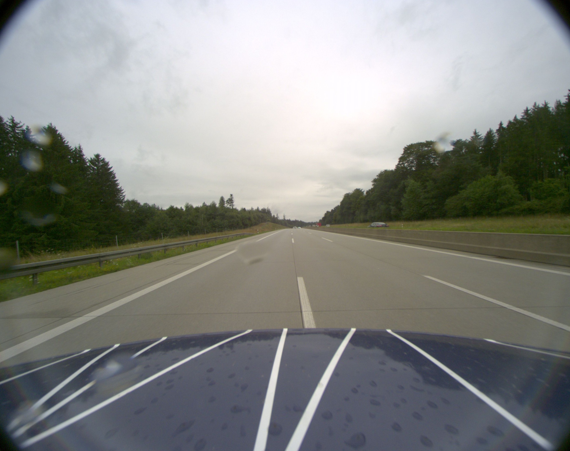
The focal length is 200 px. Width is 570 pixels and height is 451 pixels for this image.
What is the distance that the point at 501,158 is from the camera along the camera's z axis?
6400cm

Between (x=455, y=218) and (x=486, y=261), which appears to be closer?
(x=486, y=261)

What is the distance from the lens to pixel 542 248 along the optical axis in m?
6.95

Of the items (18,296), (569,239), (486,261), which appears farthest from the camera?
(486,261)

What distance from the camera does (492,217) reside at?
41934 millimetres

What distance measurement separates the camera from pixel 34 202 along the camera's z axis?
35.3 metres

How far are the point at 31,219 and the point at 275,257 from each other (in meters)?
48.7

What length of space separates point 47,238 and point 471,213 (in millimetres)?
86002

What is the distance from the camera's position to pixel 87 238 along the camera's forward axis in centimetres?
4198

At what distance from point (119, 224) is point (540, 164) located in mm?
110090

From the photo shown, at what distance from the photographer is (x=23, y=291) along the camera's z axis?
18.9ft

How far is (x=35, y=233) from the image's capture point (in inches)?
1335

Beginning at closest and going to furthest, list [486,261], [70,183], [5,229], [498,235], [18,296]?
[18,296], [486,261], [498,235], [5,229], [70,183]

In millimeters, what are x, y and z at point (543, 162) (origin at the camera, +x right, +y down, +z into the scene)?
(61401, -14848, 47815)

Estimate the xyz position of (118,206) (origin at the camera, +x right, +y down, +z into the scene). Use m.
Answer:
(-48.15, -5.39, 58.64)

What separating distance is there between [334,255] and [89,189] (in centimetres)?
6524

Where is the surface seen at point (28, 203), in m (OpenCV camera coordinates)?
(-44.95, -3.85, 35.45)

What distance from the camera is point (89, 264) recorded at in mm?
7299

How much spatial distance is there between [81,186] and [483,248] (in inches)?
2419

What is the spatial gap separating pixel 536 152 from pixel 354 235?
191ft

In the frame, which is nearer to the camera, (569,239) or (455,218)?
(569,239)

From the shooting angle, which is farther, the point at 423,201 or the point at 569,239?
the point at 423,201

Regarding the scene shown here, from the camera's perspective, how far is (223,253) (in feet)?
42.4
